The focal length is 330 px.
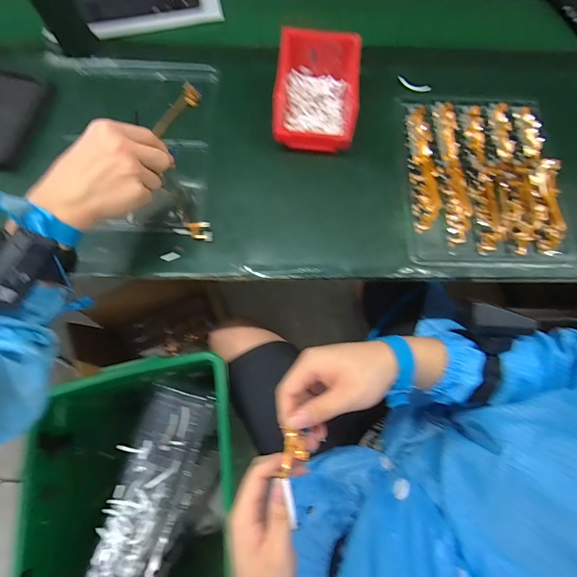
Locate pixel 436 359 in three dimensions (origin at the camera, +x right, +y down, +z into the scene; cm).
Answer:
(14.7, 7.0, 32.8)

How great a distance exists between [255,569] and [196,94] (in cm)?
58.7

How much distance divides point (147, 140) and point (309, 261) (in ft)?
0.77

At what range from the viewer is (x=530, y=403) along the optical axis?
11.51 inches

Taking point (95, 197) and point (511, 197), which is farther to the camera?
point (511, 197)

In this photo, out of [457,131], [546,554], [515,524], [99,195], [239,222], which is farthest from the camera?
[457,131]

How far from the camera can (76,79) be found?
52.0 centimetres

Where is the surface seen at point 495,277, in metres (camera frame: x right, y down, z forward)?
(0.286, -0.015, 0.456)

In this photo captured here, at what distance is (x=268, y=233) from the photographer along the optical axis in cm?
44.5

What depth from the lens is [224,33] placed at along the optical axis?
624mm

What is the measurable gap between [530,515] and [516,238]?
362 millimetres

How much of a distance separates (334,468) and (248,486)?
0.624 ft

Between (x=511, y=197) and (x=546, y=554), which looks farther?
(x=511, y=197)

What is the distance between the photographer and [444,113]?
1.662ft

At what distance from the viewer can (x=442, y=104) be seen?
20.14 inches

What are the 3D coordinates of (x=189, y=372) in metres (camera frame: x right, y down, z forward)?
(-0.208, 0.177, 0.693)

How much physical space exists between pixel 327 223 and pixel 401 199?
11.3cm

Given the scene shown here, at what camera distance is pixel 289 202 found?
0.46 m

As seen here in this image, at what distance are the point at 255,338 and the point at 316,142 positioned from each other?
33.3 cm

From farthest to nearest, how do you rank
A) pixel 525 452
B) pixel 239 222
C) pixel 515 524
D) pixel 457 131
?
pixel 457 131, pixel 239 222, pixel 525 452, pixel 515 524

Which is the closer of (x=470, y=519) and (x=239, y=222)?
(x=470, y=519)

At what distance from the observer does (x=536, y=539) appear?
19.8 cm

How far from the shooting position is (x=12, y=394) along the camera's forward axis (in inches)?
12.86
